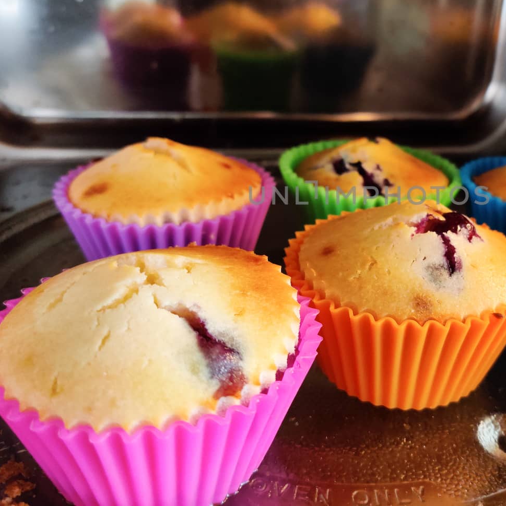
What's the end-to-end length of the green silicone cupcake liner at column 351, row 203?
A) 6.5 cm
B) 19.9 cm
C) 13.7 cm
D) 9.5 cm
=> A)
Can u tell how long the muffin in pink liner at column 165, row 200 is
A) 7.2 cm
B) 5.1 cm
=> A)
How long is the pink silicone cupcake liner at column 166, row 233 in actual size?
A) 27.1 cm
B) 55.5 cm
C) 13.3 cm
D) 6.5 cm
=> D)
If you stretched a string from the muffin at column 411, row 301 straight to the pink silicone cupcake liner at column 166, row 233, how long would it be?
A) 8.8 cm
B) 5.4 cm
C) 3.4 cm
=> A)
